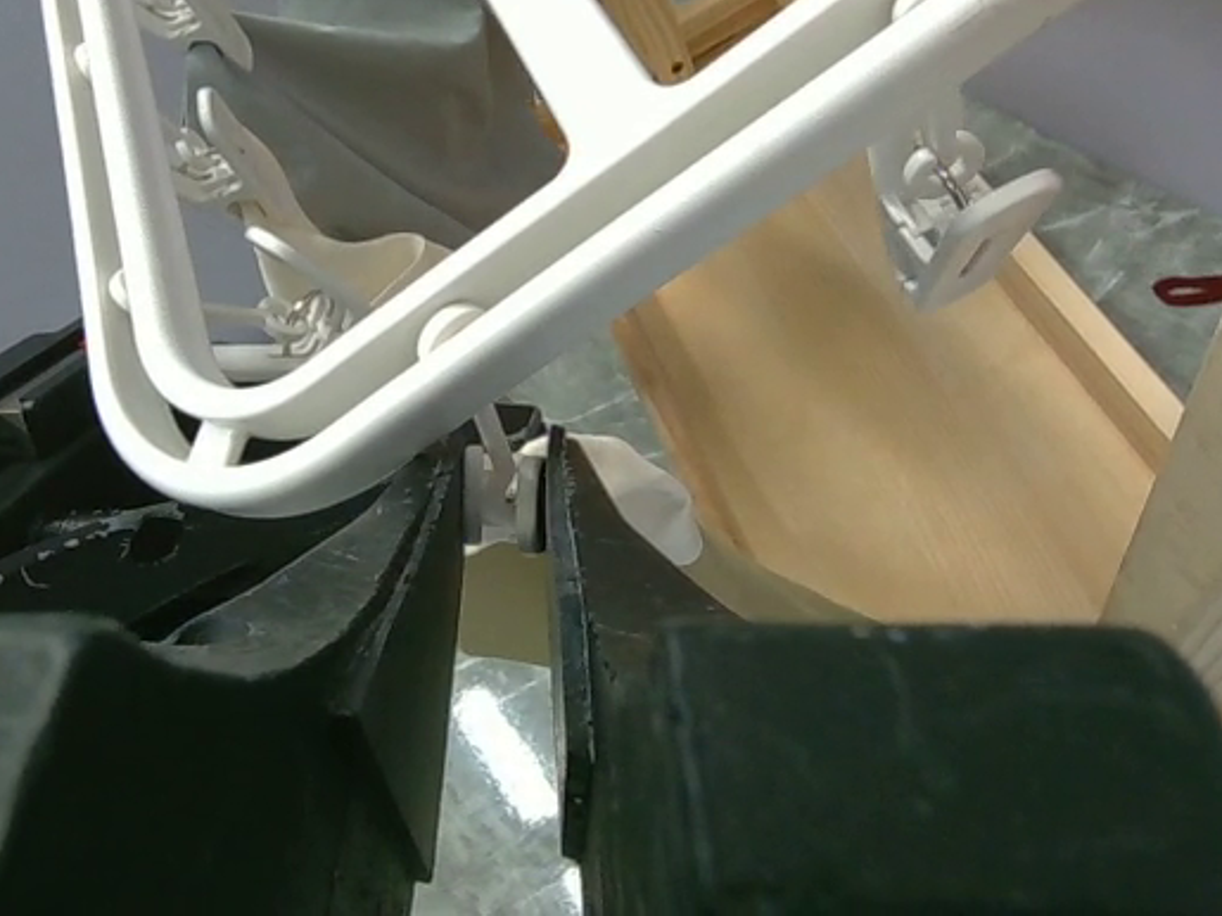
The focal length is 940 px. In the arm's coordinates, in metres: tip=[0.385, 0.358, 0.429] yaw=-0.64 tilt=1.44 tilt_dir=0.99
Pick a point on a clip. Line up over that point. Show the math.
Clip: at (504, 468)
Where the gripper would land: (504, 457)
Error right in the image ≈ -0.004 m
Error up in the image ≈ 0.002 m
Image right, in the arm's axes = (cos(yaw), sin(yaw)) = (cos(-0.64), sin(-0.64)) = (0.802, -0.597)
Image up, in the arm's axes = (-sin(yaw), cos(yaw)) = (0.597, 0.802)
Move = error right × image right + error up × image up = -0.004 × (0.802, -0.597) + 0.002 × (0.597, 0.802) = (-0.002, 0.004) m
Target = tip + move = (0.385, 0.358) + (-0.002, 0.004) = (0.383, 0.362) m
Length of the move = √((-0.002)² + 0.004²) = 0.004 m
Lined up before the move (within 0.02 m)? 0.004 < 0.02, so yes
